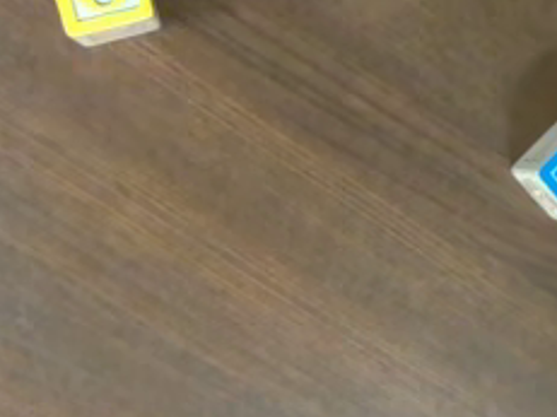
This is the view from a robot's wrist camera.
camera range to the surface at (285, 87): 31.6 cm
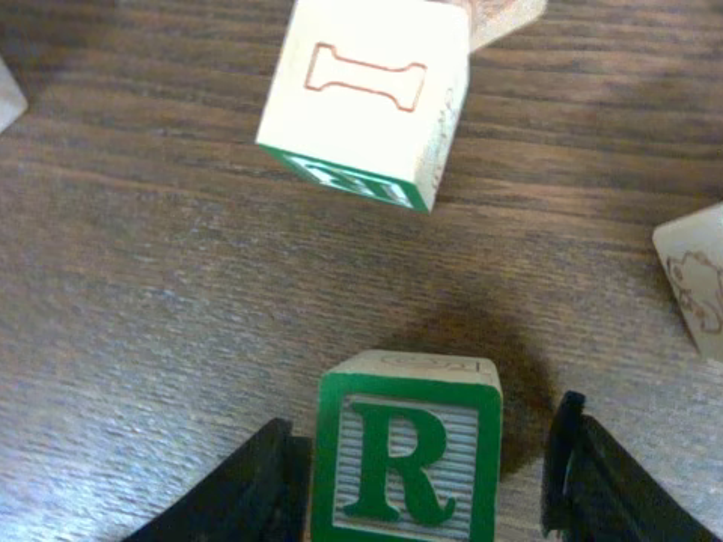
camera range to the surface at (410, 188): 8.9 cm
